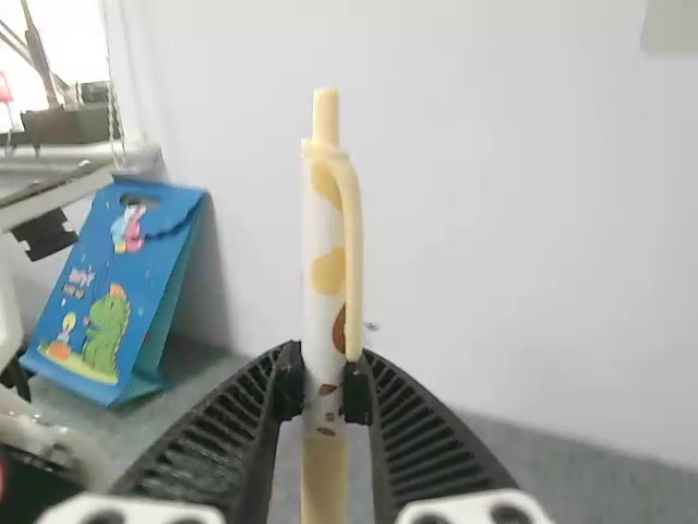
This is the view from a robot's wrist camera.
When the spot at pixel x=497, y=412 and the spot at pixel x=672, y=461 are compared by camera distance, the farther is the spot at pixel x=497, y=412.
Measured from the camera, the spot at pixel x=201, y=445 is 3.5 inches away.
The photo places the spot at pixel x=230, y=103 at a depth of 23.4 inches.
